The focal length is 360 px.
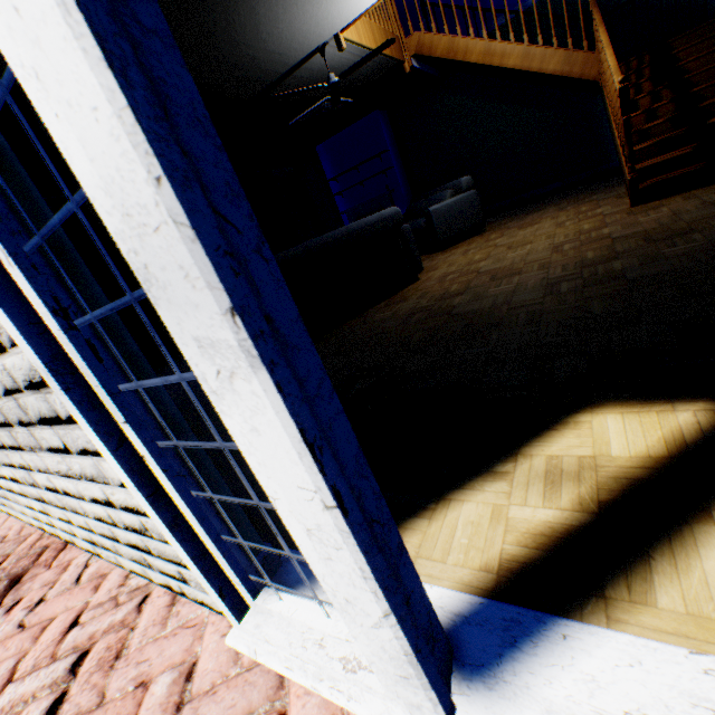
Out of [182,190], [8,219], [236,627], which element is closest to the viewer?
[182,190]

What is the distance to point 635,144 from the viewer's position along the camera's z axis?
4.63 meters

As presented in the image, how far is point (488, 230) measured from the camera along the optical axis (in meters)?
6.46

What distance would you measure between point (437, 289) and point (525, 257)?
993mm

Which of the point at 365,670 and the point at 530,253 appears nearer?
the point at 365,670

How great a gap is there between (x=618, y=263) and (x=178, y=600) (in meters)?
3.49

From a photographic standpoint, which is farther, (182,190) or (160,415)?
(160,415)

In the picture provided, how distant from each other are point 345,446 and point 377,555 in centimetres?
19

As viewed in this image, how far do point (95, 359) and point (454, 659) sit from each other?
112cm

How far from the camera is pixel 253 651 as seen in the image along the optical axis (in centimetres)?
106

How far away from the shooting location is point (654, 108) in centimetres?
462

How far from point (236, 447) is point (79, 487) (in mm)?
1085

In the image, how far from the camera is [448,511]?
1262mm

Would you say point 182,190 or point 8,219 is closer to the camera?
point 182,190

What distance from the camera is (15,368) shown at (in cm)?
97

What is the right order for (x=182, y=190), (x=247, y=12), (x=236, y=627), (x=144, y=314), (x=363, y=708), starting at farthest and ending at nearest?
(x=144, y=314), (x=247, y=12), (x=236, y=627), (x=363, y=708), (x=182, y=190)

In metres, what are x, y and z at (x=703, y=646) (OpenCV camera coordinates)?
(0.70, 0.59, 0.73)

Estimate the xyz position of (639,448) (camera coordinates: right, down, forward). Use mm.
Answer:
(946, 305, 1199)

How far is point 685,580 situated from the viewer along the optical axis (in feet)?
2.74

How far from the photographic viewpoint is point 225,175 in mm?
484

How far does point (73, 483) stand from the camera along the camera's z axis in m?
1.31

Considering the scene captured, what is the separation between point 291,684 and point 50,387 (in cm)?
107

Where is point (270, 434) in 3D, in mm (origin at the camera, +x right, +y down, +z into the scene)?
(-123, 109, 509)
